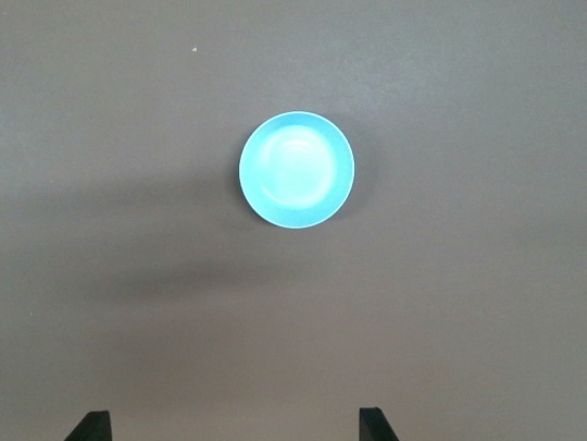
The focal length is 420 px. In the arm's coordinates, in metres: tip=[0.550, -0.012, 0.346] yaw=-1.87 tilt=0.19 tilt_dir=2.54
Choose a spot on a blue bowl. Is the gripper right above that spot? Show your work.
Blue bowl: pixel (296, 163)
Where the gripper would land: (267, 227)
Error right in the image ≈ 0.033 m
Error up in the image ≈ 0.074 m
Image right, in the arm's axes = (cos(yaw), sin(yaw)) = (cos(-1.87), sin(-1.87)) = (-0.295, -0.956)
Image up, in the arm's axes = (-sin(yaw), cos(yaw)) = (0.956, -0.295)
Move = error right × image right + error up × image up = 0.033 × (-0.295, -0.956) + 0.074 × (0.956, -0.295) = (0.061, -0.053) m
New position = tip + move = (0.550, -0.012) + (0.061, -0.053) = (0.611, -0.065) m
Length of the move = √(0.061² + (-0.053)²) = 0.081 m
Lined up (within 0.02 m)? 0.081 ≥ 0.02, so no
